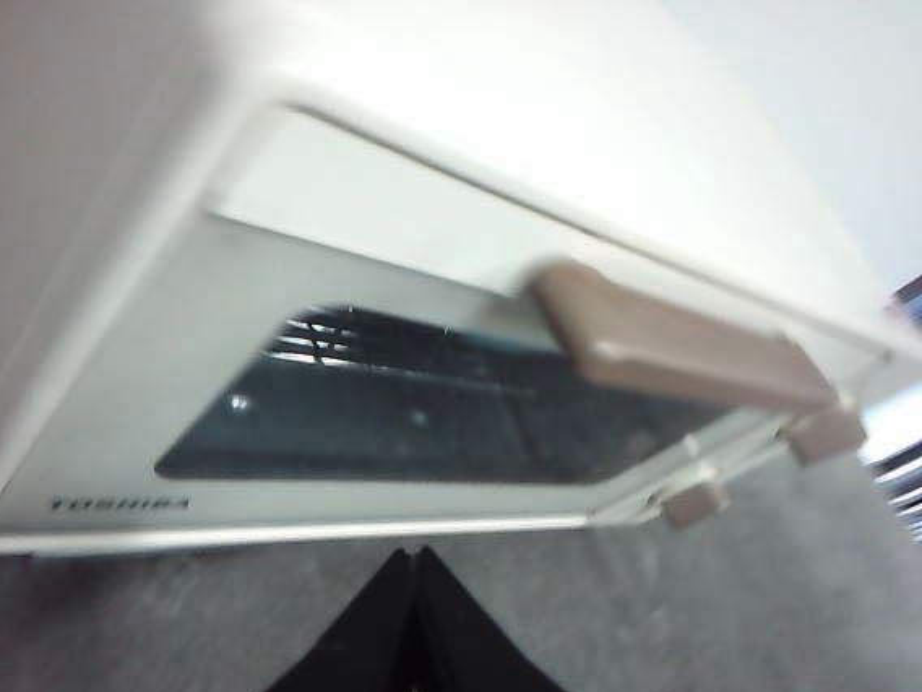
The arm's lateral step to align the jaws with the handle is 0.044 meters to the right.
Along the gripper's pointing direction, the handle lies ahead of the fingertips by 0.044 meters.
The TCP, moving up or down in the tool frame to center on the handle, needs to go 0.027 meters up.
